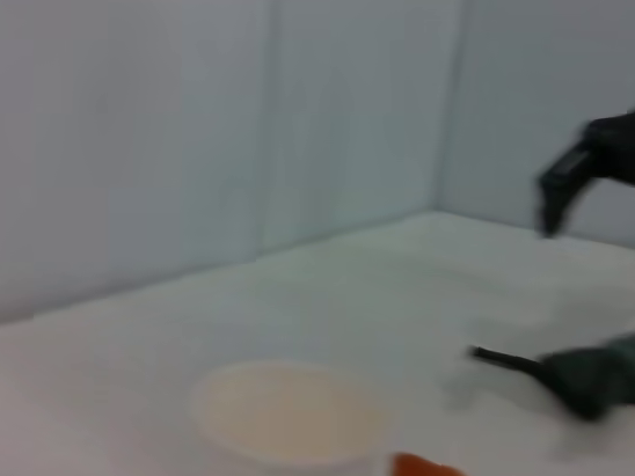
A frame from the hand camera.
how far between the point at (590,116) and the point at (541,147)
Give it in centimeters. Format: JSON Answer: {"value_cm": 7.0}
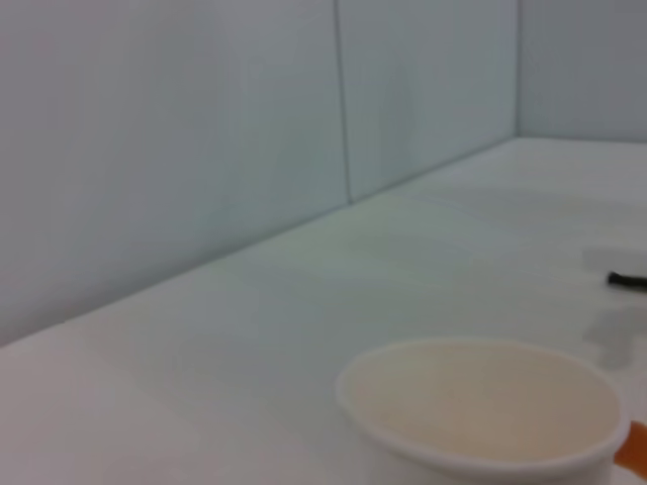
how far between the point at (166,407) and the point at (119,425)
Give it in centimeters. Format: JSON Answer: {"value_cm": 2.3}
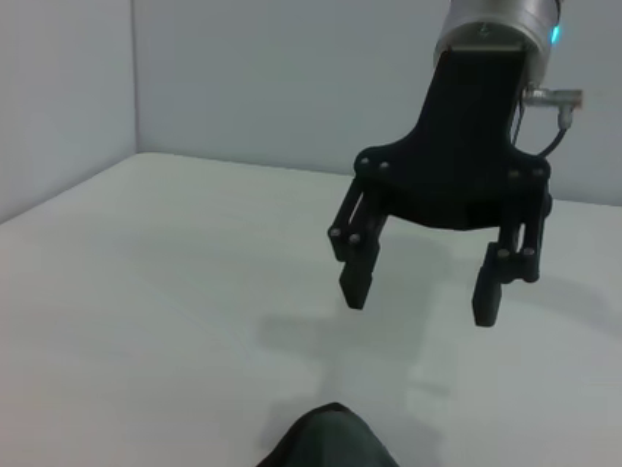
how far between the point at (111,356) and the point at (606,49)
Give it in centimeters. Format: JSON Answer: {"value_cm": 53.6}
